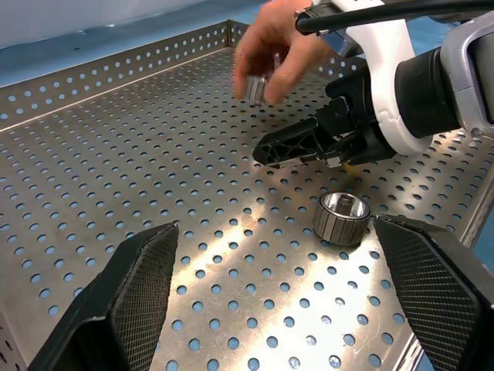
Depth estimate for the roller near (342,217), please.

20.3 centimetres.

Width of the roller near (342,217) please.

3.5 centimetres.

